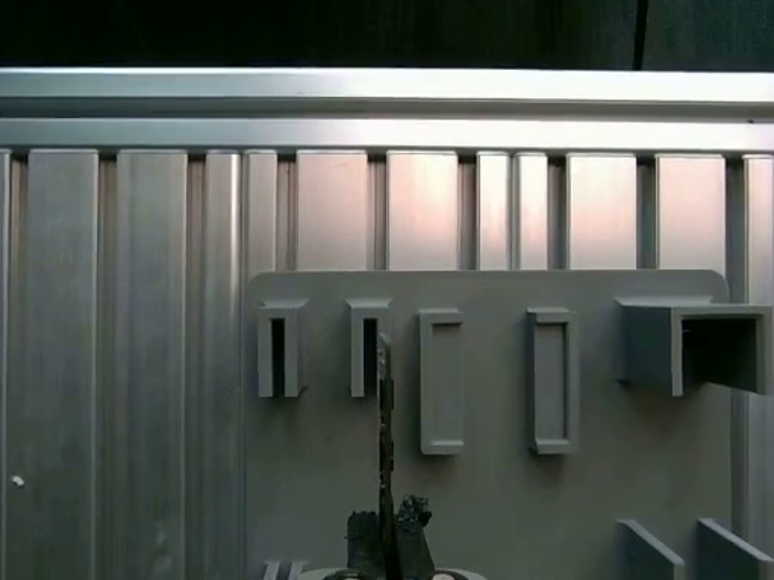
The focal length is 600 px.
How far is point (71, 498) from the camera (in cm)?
26.1
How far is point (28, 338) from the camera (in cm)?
26.2
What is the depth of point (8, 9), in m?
1.088
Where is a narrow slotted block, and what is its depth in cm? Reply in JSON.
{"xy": [441, 324], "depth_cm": 24.7}
